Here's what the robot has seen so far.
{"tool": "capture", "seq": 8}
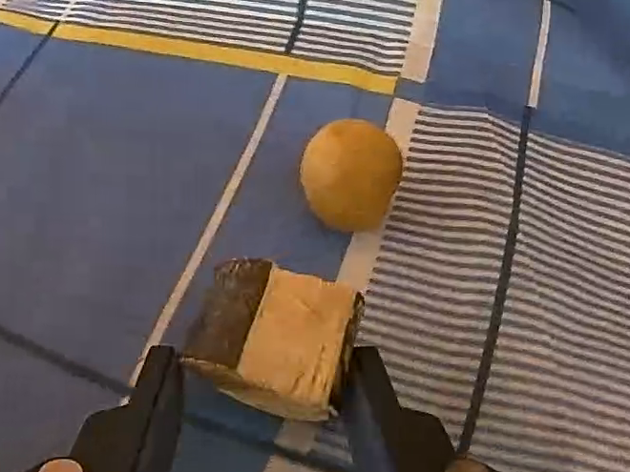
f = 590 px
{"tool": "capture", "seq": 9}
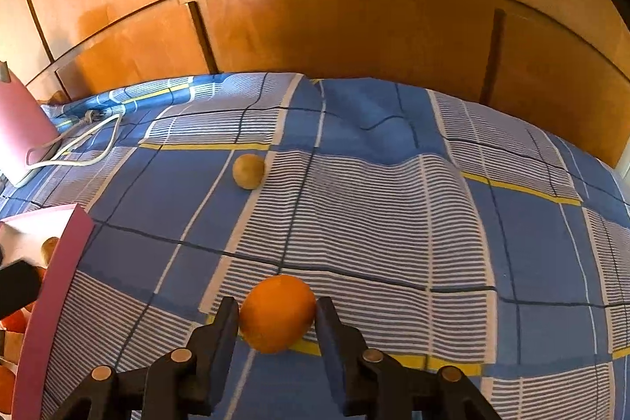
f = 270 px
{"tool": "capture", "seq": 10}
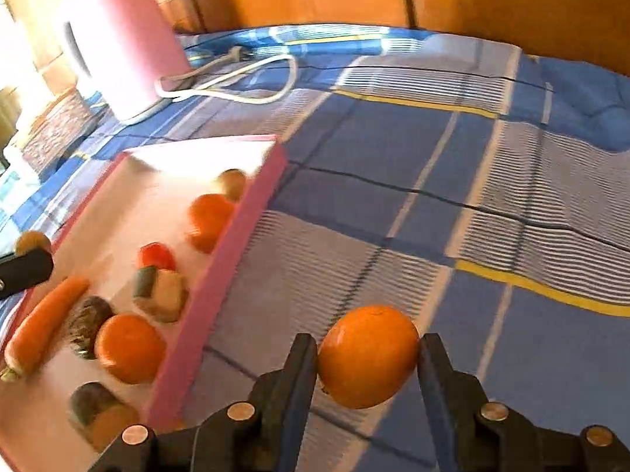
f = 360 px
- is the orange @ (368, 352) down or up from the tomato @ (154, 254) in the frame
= down
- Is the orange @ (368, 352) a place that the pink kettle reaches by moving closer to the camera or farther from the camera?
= closer
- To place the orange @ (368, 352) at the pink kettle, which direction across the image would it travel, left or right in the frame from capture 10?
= left
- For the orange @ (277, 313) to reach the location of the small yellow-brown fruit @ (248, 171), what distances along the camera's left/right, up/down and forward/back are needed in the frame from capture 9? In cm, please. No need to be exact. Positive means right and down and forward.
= (-2, -8, 9)
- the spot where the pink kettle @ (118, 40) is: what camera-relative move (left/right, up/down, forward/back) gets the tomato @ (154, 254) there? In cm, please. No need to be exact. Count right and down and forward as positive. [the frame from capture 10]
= (-20, -28, 13)
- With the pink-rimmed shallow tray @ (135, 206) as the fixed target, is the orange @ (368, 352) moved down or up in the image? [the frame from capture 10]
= up
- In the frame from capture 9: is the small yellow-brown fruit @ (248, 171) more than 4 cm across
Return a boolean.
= False
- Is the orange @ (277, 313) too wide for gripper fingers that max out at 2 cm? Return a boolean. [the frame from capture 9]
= True
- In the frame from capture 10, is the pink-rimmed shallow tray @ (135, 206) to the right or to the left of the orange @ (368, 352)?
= left
